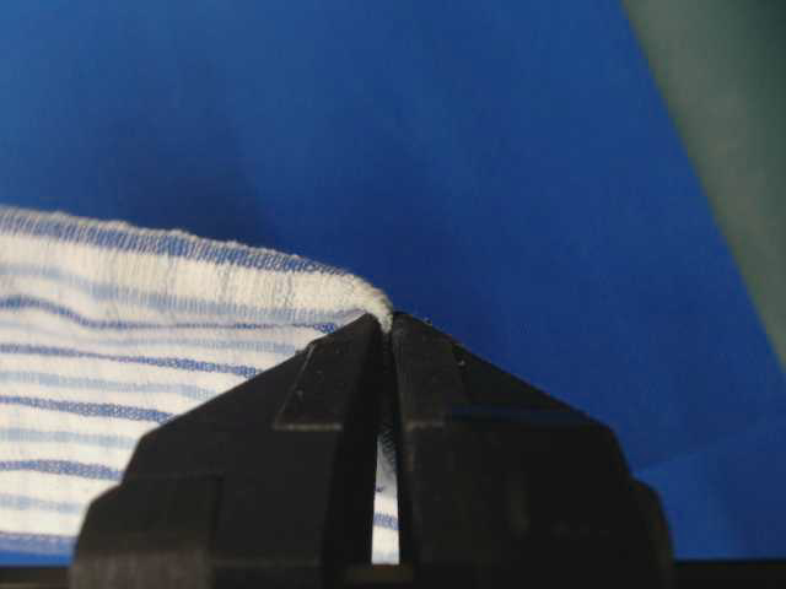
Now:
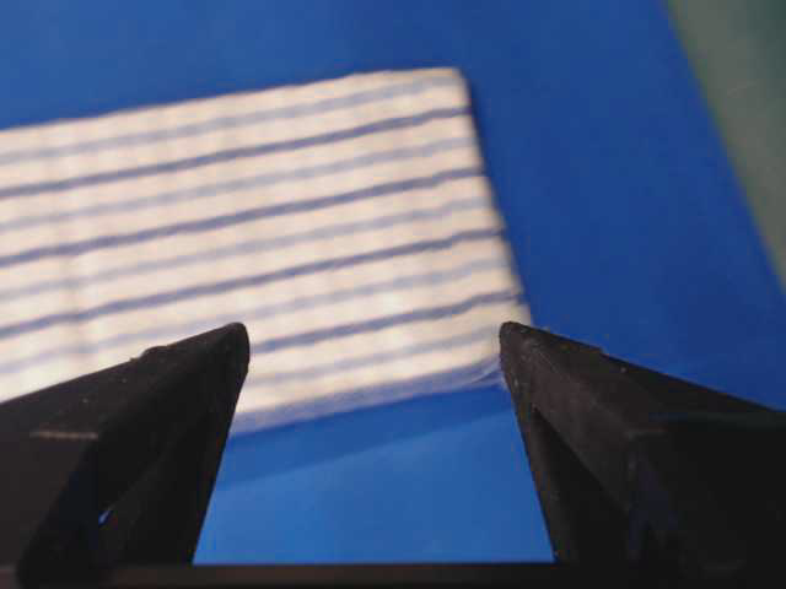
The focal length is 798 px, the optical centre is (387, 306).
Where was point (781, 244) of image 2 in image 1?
[771, 316]
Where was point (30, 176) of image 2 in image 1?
out of view
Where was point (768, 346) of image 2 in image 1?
[763, 429]
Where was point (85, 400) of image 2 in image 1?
on the gripper
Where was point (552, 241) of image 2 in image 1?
[525, 325]
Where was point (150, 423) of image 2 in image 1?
on the gripper
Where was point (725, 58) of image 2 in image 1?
[699, 118]
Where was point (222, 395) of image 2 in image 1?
on the gripper
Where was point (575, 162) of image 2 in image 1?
[546, 238]
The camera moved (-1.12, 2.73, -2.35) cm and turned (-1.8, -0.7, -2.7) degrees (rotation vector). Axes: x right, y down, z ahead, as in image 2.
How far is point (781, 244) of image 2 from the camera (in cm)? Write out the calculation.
Same point in image 1: (771, 316)
Lens distortion: small
Without the rotation = (771, 316) rotated by (1.8, 0.7, 2.7) degrees = (783, 309)
Disparity in y = 309 - 244 = 65 px
Pixels from centre = 309 - 306 = 3 px
Depth = (focal length · move down - pixels from centre · move ahead) / disparity = (798 · 2.73 - 3 · (-2.35)) / 65 = (2178.54 - (-7.05)) / 65 = 2185.59 / 65 = 33.6 cm
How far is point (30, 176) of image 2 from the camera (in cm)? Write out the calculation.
Same point in image 1: out of view, so can't triangulate
Estimated depth ≈ 31.2 cm
